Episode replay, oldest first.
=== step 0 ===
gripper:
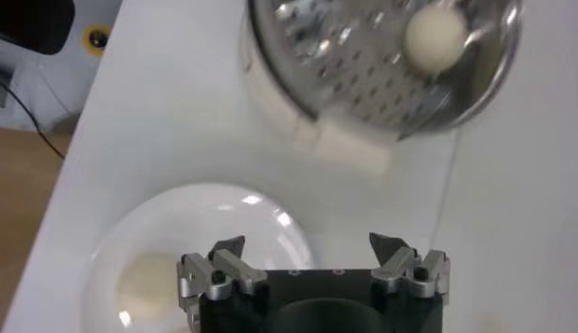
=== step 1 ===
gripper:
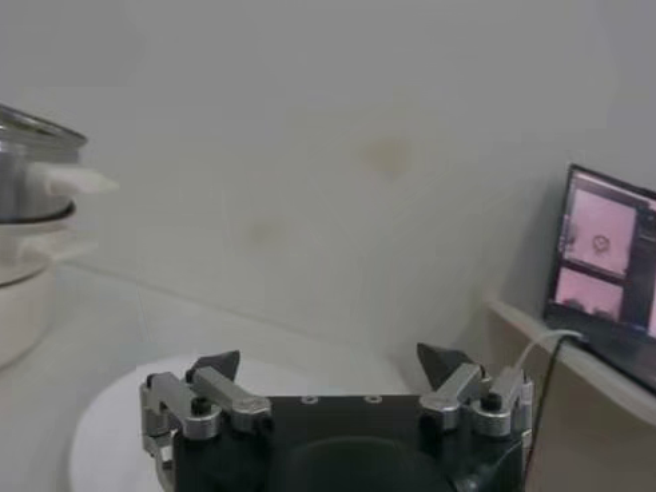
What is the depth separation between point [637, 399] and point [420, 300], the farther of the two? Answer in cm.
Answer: It's 32.6 centimeters deeper.
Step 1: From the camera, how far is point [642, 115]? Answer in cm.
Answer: Somewhere near 74.8 centimeters.
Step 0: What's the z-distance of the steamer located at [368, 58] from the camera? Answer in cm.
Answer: Close to 36.0 centimeters.
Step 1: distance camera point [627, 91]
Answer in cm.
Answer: It's 73.8 centimeters away.
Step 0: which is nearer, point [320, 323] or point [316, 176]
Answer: The nearer one is point [320, 323].
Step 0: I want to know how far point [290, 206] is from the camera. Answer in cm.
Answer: I'd estimate 47.8 centimeters.
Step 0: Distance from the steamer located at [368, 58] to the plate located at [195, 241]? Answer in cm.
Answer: That's roughly 33.2 centimeters.
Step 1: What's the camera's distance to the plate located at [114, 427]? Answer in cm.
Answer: I'd say 35.0 centimeters.
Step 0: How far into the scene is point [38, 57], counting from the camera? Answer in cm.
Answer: That's 81.9 centimeters.
